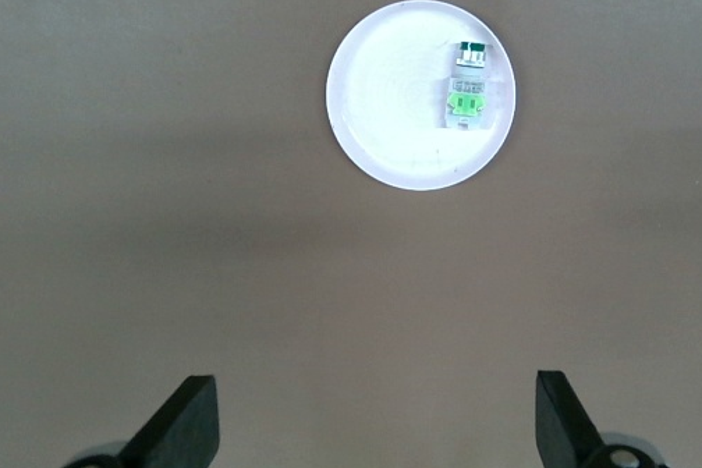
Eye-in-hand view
1. The plate: how wide? Round it. Write numbers in words.
seven inches
2. Estimate how far from the lens the plate is. Round it. Write numbers in words.
twenty-two inches
